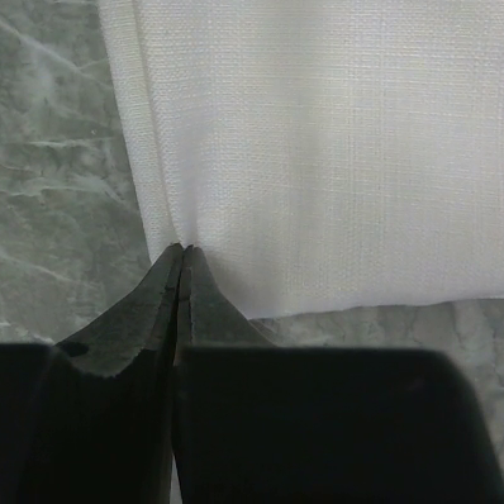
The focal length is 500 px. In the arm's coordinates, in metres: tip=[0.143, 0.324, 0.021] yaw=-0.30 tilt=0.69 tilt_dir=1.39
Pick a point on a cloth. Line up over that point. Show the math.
Cloth: at (356, 89)
Spot straight below the gripper: (186, 252)
Error right in the picture ≈ 0.049 m
Error up in the picture ≈ 0.050 m
Picture right, in the arm's axes = (cos(yaw), sin(yaw)) = (cos(-0.30), sin(-0.30)) = (0.955, -0.296)
Picture up, in the arm's axes = (-sin(yaw), cos(yaw)) = (0.296, 0.955)
Move = error right × picture right + error up × picture up = 0.049 × (0.955, -0.296) + 0.050 × (0.296, 0.955) = (0.062, 0.033) m
Goal = tip + move = (0.143, 0.324) + (0.062, 0.033) = (0.205, 0.357) m
Distance to move = √(0.062² + 0.033²) = 0.070 m
Lined up before the move (within 0.02 m)? 0.070 ≥ 0.02, so no
